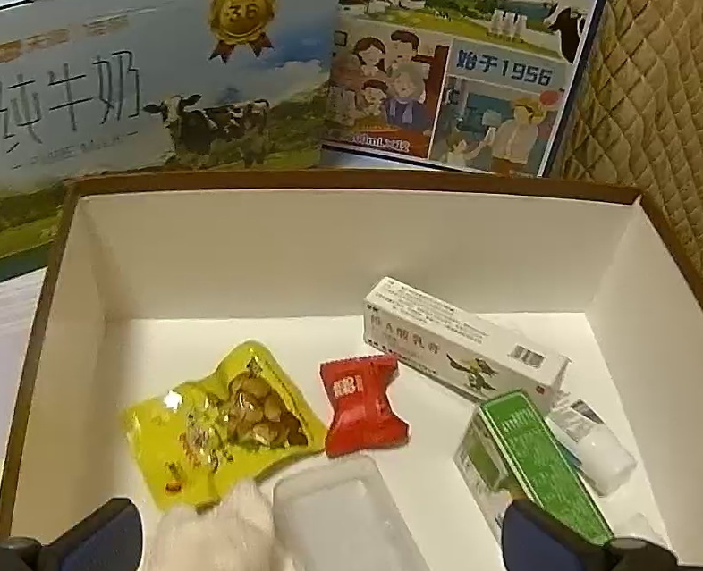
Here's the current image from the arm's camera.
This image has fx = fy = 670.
How far is pixel <136, 298> from me, looking through this camera in centimeters?
40.8

Guess how far pixel <183, 273> is from the lens. Report lengths in centimeters.
39.9

Along the viewing direction, how far away is pixel <636, 93> in centimeters?
66.8

How far is pixel <45, 150> from where the picture was taken in centimeters?
38.8

